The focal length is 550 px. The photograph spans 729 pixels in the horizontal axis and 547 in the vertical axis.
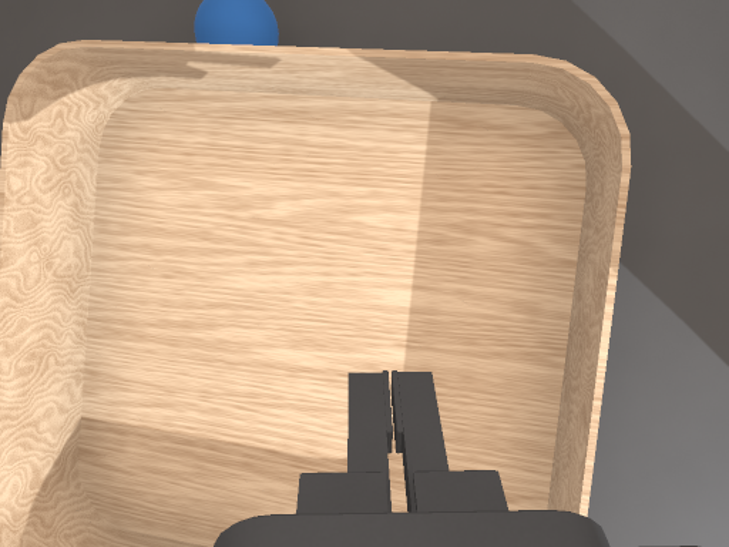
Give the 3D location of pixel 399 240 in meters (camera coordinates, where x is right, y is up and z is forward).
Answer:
(0.017, 0.017, 0.272)

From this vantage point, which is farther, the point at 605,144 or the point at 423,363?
the point at 423,363

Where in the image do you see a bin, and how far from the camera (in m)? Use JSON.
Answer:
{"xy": [292, 275], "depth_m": 0.283}

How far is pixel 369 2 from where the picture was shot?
27.3 cm

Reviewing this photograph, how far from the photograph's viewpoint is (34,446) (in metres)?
0.277

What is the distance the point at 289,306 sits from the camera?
284 millimetres

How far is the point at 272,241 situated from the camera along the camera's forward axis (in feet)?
0.933

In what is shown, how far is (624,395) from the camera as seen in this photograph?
0.848ft

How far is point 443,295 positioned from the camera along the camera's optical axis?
269 millimetres

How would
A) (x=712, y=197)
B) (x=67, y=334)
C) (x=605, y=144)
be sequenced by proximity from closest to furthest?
(x=605, y=144) < (x=712, y=197) < (x=67, y=334)

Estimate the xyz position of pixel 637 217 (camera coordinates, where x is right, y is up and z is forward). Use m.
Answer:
(0.127, 0.026, 0.254)

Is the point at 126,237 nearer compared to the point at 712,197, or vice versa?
the point at 712,197

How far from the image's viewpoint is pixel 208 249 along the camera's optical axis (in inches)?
11.46

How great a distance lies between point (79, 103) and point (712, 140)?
11.93 inches

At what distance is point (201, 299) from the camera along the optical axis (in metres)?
0.293

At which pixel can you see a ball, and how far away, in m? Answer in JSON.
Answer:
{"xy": [235, 23], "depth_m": 0.246}

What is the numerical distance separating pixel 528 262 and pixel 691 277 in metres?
0.073

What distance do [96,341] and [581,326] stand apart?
0.834 feet

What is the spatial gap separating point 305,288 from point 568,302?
0.130m
